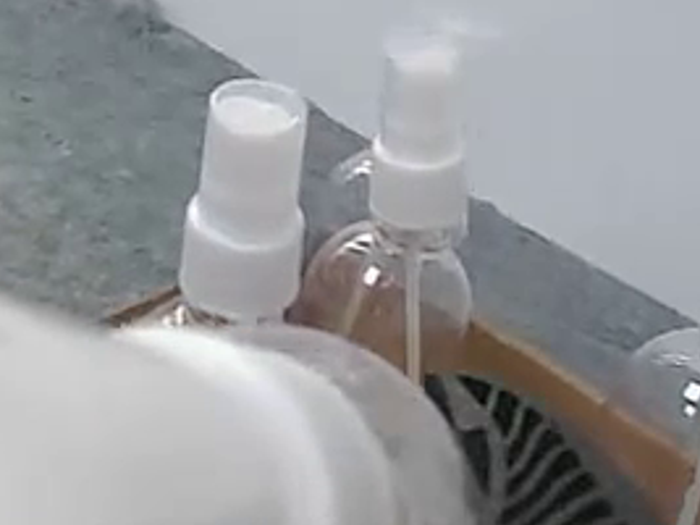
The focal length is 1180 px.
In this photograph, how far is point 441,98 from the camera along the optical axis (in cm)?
27.4

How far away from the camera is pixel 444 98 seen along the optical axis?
0.28 metres

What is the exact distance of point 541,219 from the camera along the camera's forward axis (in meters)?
0.60

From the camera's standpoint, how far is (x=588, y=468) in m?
0.11

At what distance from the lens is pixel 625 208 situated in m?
0.58

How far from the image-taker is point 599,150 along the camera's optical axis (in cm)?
57.9

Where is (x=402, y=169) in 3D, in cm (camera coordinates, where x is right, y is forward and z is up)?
(1.3, 28.1, 2.2)

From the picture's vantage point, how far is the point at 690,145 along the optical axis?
1.825ft

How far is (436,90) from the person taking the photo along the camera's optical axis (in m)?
0.27

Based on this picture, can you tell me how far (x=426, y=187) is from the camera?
0.28m
